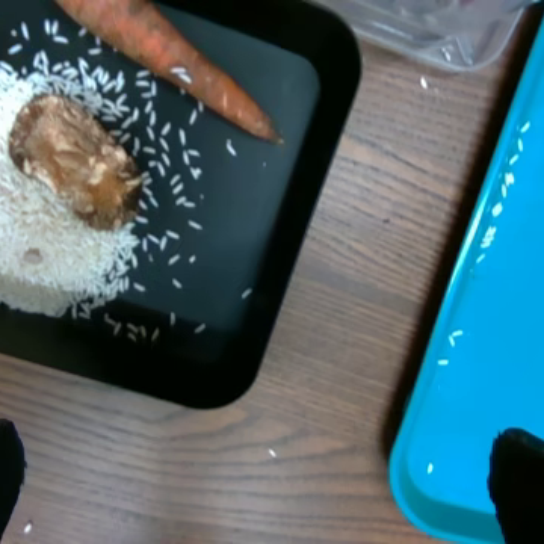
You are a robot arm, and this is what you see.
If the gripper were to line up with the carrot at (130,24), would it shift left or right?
left
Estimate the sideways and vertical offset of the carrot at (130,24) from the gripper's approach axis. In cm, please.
left by 5.6 / up by 7.6
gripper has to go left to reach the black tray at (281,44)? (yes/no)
no
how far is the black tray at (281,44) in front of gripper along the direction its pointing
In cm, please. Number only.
19.3
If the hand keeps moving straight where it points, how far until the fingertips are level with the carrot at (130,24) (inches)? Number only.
6.7
